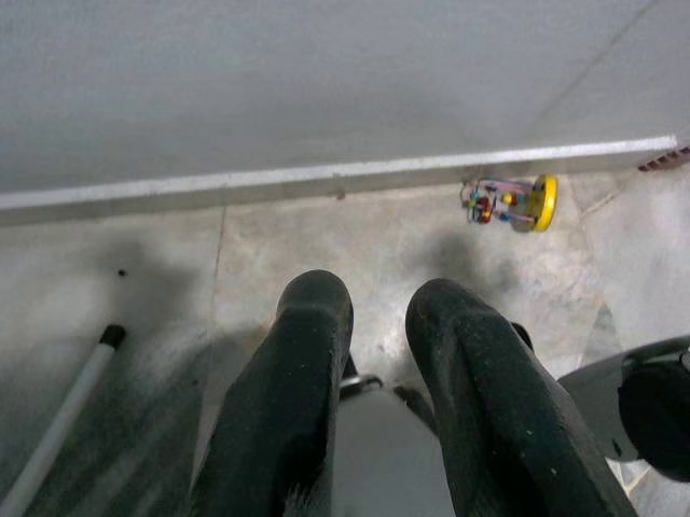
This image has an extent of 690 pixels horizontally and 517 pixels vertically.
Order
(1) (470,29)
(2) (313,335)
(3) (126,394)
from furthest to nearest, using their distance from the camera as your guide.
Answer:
1. (3) (126,394)
2. (1) (470,29)
3. (2) (313,335)

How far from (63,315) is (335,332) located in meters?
0.692

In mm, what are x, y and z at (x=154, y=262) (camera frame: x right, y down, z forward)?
(-284, 7, 639)

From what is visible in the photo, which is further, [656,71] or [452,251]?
[452,251]

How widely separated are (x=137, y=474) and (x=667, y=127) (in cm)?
86.4

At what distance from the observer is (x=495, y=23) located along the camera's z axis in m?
0.305

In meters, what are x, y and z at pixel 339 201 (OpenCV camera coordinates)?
(-0.014, -0.084, 0.664)

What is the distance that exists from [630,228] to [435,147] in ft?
1.273

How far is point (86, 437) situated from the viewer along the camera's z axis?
60.8cm

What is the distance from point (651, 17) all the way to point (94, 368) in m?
0.704

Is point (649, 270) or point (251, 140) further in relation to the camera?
point (649, 270)

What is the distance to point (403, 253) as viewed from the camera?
26.03 inches

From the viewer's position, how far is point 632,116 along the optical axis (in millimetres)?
514

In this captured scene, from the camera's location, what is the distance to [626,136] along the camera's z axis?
589 millimetres

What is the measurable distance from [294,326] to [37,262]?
718 millimetres

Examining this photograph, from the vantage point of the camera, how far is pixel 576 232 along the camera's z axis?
2.254 feet

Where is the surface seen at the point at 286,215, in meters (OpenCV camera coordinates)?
(-0.093, -0.062, 0.658)

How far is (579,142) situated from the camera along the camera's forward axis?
589 millimetres

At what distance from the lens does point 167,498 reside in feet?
1.988

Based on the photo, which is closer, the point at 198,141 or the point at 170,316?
the point at 198,141

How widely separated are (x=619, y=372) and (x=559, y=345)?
357 mm

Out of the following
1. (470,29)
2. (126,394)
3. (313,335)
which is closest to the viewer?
(313,335)

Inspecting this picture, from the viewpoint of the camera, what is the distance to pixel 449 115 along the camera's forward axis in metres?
0.453
